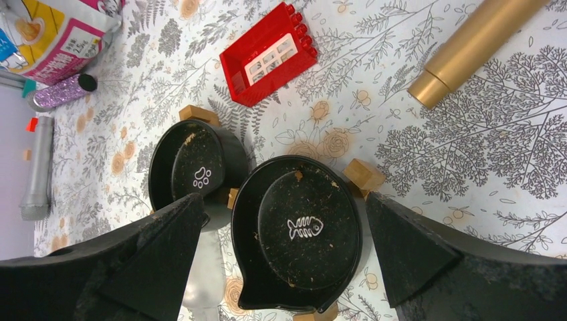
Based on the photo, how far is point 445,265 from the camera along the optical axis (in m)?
0.08

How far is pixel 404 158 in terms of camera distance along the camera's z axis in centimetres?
24.8

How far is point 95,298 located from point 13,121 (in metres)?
1.00

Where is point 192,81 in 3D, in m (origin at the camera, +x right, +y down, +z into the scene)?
(-0.134, -0.117, 0.412)

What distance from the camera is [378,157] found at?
0.855 feet

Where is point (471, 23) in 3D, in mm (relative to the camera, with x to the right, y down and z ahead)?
(134, -102, 207)

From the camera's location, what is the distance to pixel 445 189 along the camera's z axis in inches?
9.03

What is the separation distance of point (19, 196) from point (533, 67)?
3.386 feet

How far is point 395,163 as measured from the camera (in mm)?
252

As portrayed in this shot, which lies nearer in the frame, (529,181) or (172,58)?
(529,181)

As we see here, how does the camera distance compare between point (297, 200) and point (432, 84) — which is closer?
point (432, 84)

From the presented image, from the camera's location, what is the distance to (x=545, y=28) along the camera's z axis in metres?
0.20

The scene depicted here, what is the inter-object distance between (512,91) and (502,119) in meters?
0.02

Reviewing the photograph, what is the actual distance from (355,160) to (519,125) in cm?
12.0

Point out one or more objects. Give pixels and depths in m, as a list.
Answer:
- fish bowl (300,231): 0.268 m
- gold cylinder (475,47): 0.208 m
- paw bowl (190,171): 0.357 m

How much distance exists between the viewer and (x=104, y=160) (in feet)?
1.73

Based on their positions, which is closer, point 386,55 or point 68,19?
point 386,55

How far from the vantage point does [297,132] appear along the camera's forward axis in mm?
309
